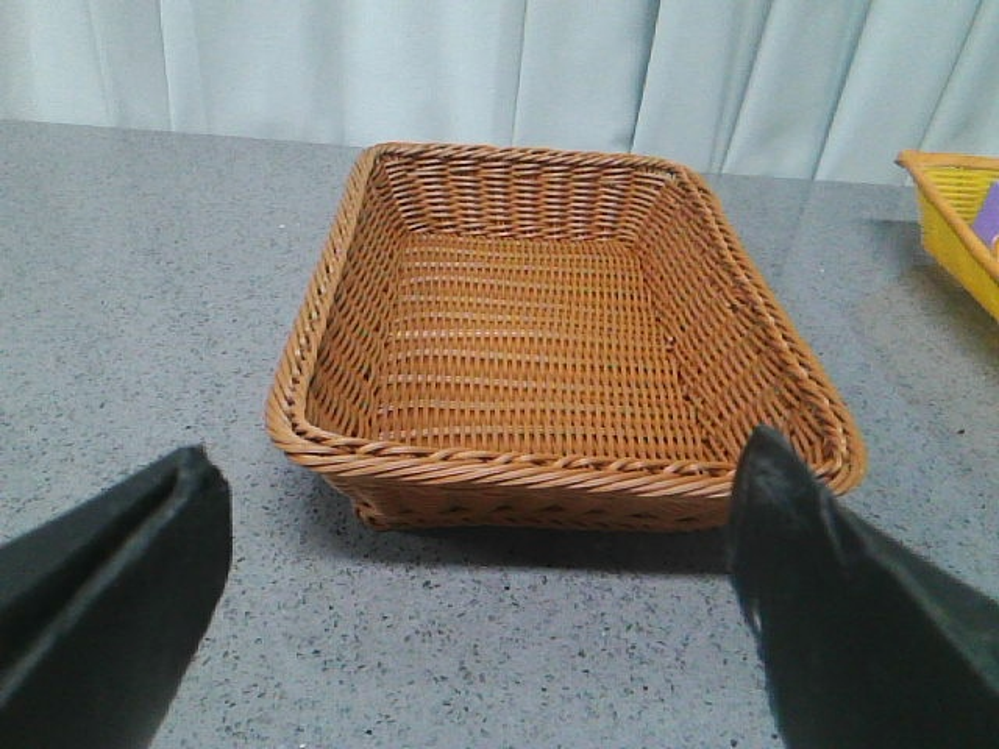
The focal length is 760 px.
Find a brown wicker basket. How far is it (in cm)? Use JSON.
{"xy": [542, 336], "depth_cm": 45.8}
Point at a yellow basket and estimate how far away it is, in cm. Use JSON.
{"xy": [952, 180], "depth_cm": 58.8}
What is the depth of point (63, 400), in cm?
38.9
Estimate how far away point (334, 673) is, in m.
0.278
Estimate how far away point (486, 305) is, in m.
0.483
